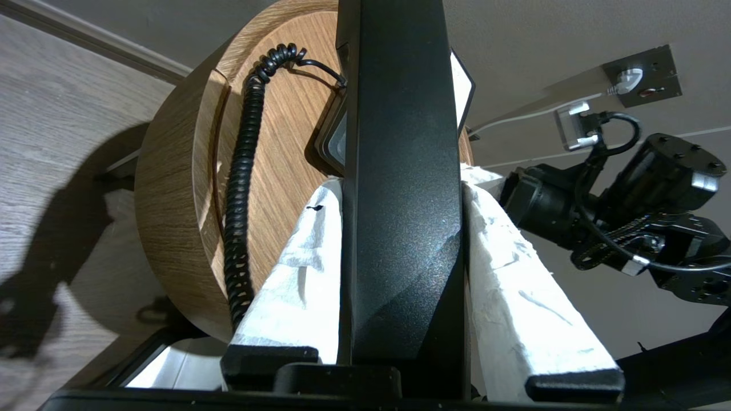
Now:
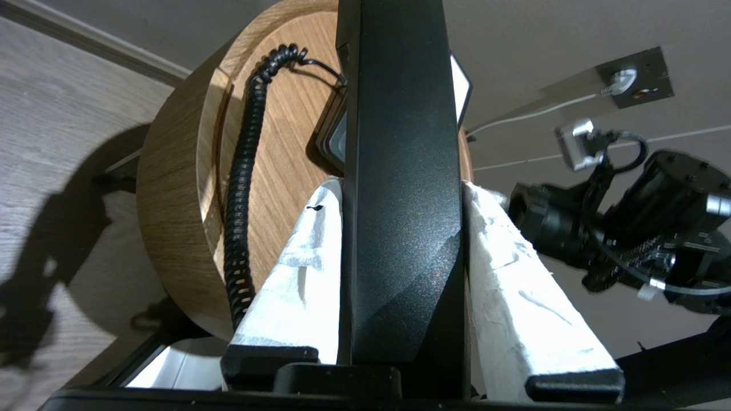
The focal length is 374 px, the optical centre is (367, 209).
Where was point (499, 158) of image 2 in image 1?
[503, 157]
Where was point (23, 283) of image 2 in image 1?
[25, 282]
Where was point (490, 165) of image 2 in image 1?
[493, 164]
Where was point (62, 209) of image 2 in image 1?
[64, 207]
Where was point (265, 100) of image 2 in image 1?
[263, 100]
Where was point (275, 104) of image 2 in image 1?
[273, 106]
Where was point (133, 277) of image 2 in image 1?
[135, 276]
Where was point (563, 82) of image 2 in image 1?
[569, 81]
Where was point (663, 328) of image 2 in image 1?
[668, 330]
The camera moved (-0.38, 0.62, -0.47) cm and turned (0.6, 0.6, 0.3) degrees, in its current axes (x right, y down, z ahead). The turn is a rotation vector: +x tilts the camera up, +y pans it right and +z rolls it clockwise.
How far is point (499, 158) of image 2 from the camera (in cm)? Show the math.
Same point in image 1: (503, 157)
Lens distortion: small
Corrected for the turn = (503, 157) rotated by (-0.6, -0.6, -0.3) degrees = (498, 160)
Disparity in y = 160 − 158 = 2 px, too small to triangulate
Estimated depth ≈ 110.6 cm
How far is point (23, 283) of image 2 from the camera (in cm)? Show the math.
Same point in image 1: (25, 282)
Lens distortion: small
Corrected for the turn = (25, 282) rotated by (-0.6, -0.6, -0.3) degrees = (17, 289)
Disparity in x = 17 − 23 = -6 px, too small to triangulate
Estimated depth ≈ 62.4 cm
